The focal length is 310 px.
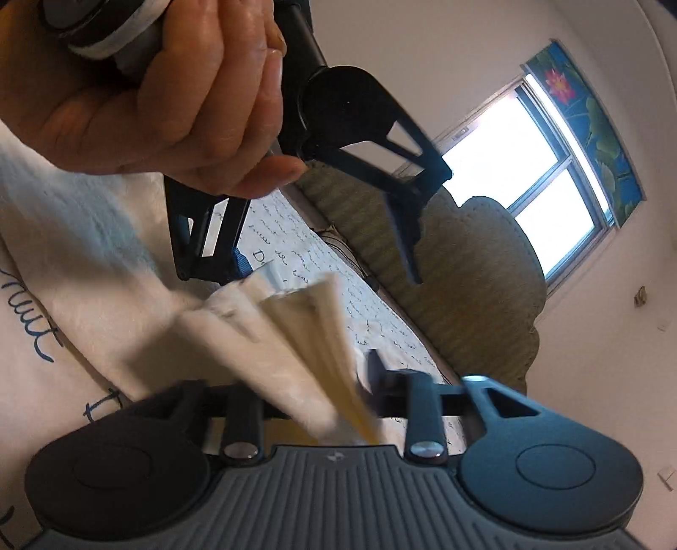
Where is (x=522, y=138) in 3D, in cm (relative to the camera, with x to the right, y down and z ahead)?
(107.3, -84.9, 145.2)

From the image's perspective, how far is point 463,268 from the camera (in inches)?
59.36

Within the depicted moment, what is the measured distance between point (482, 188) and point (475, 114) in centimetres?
41.2

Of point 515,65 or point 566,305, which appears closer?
point 515,65

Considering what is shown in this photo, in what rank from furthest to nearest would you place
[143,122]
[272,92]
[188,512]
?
[272,92] → [143,122] → [188,512]

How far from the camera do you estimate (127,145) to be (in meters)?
0.07

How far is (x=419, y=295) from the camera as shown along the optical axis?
5.087ft

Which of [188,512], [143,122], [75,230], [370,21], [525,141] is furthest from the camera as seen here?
[525,141]

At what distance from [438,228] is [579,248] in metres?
1.04

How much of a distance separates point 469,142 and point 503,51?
65.4 centimetres

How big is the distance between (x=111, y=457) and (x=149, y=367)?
0.09m

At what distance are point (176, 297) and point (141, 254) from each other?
0.04 meters

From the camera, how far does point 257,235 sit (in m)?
0.39

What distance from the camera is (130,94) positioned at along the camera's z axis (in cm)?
6.8

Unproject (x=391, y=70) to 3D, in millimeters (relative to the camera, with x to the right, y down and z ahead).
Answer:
(278, -1103, 1329)

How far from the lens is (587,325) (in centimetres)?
161.8

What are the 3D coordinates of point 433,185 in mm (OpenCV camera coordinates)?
(51, -54, 157)

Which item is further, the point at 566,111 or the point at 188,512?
the point at 566,111

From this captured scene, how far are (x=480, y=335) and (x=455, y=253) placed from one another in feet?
1.63

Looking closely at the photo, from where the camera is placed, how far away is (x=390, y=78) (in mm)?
1342

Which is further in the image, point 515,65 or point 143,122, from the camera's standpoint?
point 515,65

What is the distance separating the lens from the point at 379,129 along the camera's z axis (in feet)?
0.47

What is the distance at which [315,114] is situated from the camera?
0.452ft
